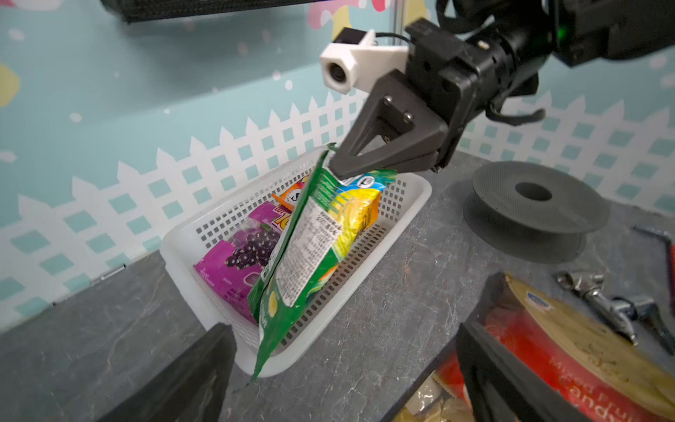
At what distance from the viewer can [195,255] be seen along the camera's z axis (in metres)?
0.350

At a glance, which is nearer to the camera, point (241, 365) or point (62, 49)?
point (241, 365)

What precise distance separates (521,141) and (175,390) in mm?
791

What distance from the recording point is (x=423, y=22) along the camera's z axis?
0.158 metres

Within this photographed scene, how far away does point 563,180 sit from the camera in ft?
1.414

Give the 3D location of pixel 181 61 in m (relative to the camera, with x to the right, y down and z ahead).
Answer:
(-0.281, -0.235, 0.415)

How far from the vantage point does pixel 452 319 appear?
325mm

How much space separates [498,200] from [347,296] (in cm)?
31.9

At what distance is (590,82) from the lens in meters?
0.489

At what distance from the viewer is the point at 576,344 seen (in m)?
0.250

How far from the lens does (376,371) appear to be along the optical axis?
286 mm

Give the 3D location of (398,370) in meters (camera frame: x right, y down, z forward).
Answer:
(0.070, 0.188, 0.285)

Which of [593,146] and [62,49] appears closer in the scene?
[62,49]

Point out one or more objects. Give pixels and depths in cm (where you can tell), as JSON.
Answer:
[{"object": "green candy bag", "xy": [309, 248], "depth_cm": 16.0}, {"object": "white basket", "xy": [412, 197]}]

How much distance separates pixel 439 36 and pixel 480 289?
1.099 ft

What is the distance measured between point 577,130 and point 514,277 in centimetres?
41.9

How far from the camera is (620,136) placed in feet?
1.612

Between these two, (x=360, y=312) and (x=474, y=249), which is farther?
(x=474, y=249)
